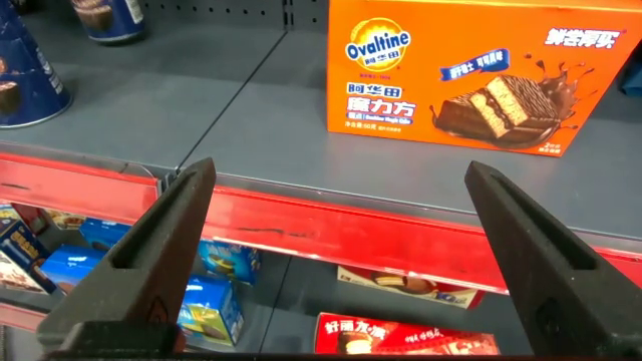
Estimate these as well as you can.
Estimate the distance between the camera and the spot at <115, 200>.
25.0 centimeters
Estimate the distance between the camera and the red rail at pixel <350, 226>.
21.8 centimeters
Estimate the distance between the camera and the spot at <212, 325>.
51.1 centimeters
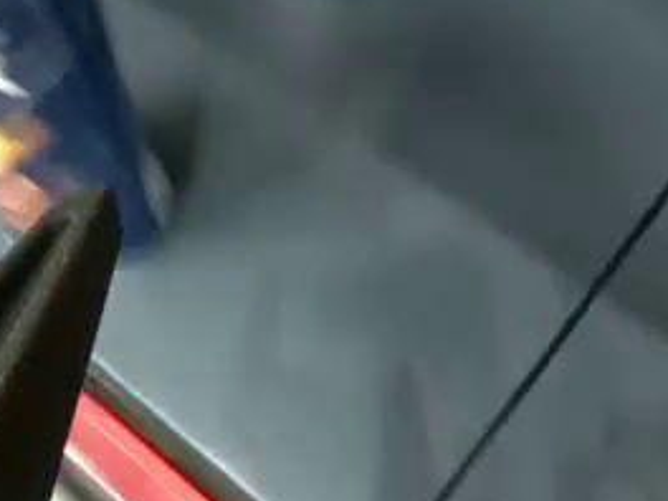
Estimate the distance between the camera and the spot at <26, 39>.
20.8 centimeters
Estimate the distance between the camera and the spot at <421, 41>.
36.5 centimeters
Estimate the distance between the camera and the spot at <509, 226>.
32.1 centimeters
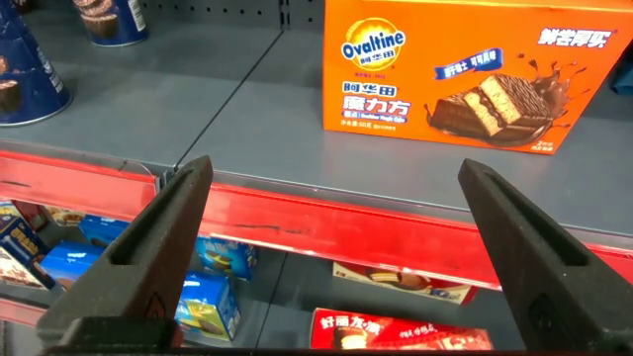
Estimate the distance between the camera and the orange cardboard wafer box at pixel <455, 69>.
21.9 centimeters
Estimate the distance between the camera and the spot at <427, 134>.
26.0 centimeters
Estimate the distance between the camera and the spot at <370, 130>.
26.5 centimeters
